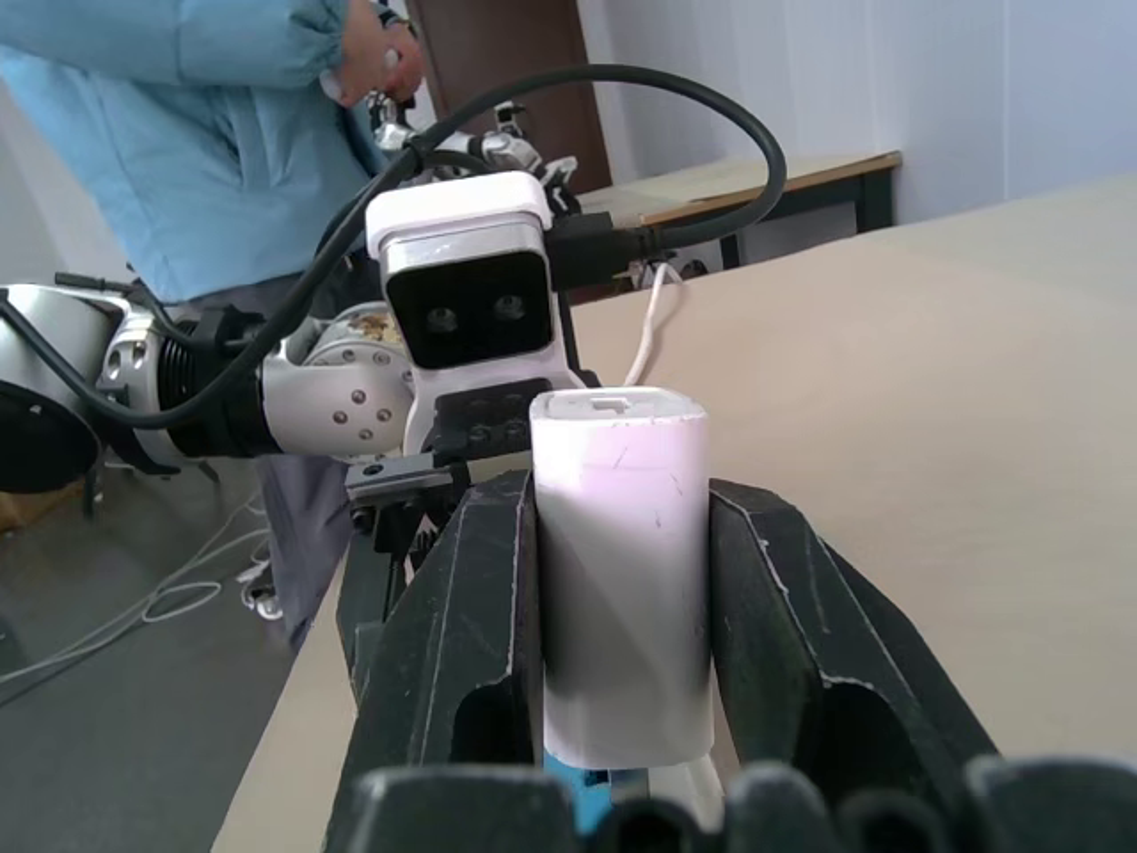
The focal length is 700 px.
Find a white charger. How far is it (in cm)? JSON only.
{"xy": [617, 452], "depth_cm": 8.1}
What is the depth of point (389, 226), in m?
0.17
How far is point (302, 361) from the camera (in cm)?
27.6
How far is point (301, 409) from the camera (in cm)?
26.4
